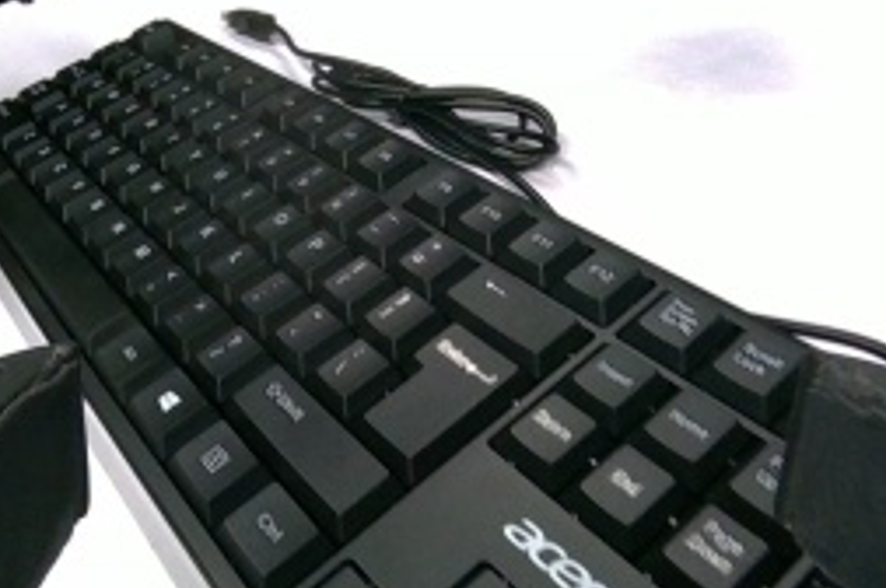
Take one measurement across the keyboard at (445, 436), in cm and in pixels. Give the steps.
Physical span ≈ 12.7 cm
Edges: (216, 586), (685, 280)
Span in pixels = √((685 − 216)² + (586 − 280)²) = 560 px
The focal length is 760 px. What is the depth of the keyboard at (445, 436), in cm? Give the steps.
Depth = focal length × physical span / span in pixels = 760 × 12.7 / 560 = 17.2 cm
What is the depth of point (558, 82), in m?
0.295
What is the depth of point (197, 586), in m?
0.170
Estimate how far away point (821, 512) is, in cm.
7.8
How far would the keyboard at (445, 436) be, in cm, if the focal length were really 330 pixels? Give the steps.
Depth = focal length × physical span / span in pixels = 330 × 12.7 / 560 = 7.5 cm
